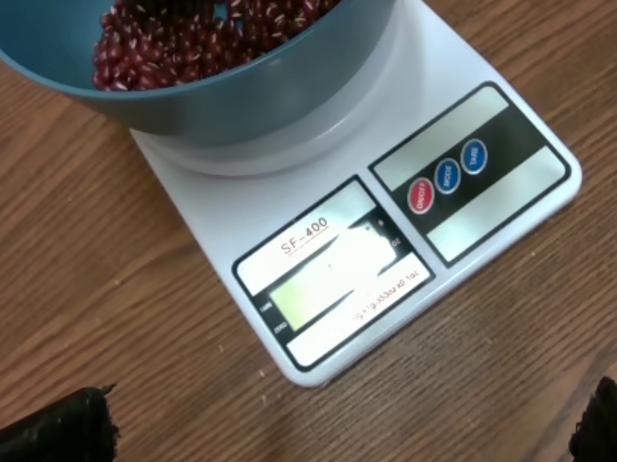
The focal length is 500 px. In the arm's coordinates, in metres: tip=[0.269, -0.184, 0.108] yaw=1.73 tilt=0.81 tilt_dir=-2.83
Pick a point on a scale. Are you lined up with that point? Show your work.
Scale: pixel (350, 212)
Going straight down, the gripper lands at: (395, 418)
Offset right in the picture ≈ -0.016 m
Offset up in the picture ≈ 0.084 m
Picture right, in the arm's axes = (cos(yaw), sin(yaw)) = (cos(1.73), sin(1.73)) = (-0.159, 0.987)
Picture up, in the arm's axes = (-sin(yaw), cos(yaw)) = (-0.987, -0.159)
Move = offset right × picture right + offset up × picture up = -0.016 × (-0.159, 0.987) + 0.084 × (-0.987, -0.159) = (-0.080, -0.029) m
Goal = tip + move = (0.269, -0.184) + (-0.080, -0.029) = (0.189, -0.213) m
Length of the move = √((-0.080)² + (-0.029)²) = 0.085 m
Lined up (within 0.02 m)? 0.085 ≥ 0.02, so no
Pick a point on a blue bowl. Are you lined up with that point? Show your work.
Blue bowl: pixel (37, 6)
Going straight down, the gripper lands at: (395, 418)
Offset right in the picture ≈ -0.134 m
Offset up in the picture ≈ 0.155 m
Picture right, in the arm's axes = (cos(yaw), sin(yaw)) = (cos(1.73), sin(1.73)) = (-0.159, 0.987)
Picture up, in the arm's axes = (-sin(yaw), cos(yaw)) = (-0.987, -0.159)
Move = offset right × picture right + offset up × picture up = -0.134 × (-0.159, 0.987) + 0.155 × (-0.987, -0.159) = (-0.132, -0.157) m
Goal = tip + move = (0.269, -0.184) + (-0.132, -0.157) = (0.137, -0.341) m
Length of the move = √((-0.132)² + (-0.157)²) = 0.205 m
Lined up (within 0.02 m)? 0.205 ≥ 0.02, so no
